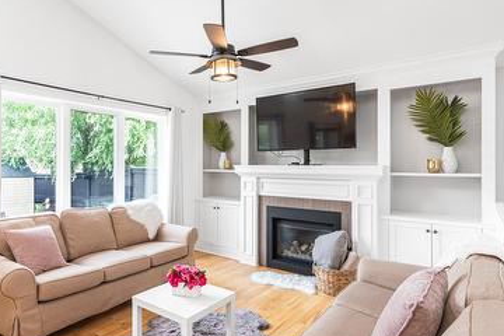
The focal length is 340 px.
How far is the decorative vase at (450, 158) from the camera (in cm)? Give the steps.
Edge pixels: (448, 146), (450, 173)
Physical size: about 27.4 cm
Size in the image = sqrt((450 - 448)^2 + (173 - 146)^2) = 27 px
Depth = focal length * physical size / size in the image = 340 * 27.4 / 27 = 345.0 cm
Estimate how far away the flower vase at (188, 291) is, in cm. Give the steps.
Edge pixels: (171, 289), (201, 292)
Physical size: about 21.5 cm
Size in the image = sqrt((201 - 171)^2 + (292 - 289)^2) = 30 px
Depth = focal length * physical size / size in the image = 340 * 21.5 / 30 = 243.7 cm
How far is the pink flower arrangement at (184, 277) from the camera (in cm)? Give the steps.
Edge pixels: (167, 274), (207, 280)
Physical size: about 28.0 cm
Size in the image = sqrt((207 - 167)^2 + (280 - 274)^2) = 40 px
Depth = focal length * physical size / size in the image = 340 * 28.0 / 40 = 238.0 cm
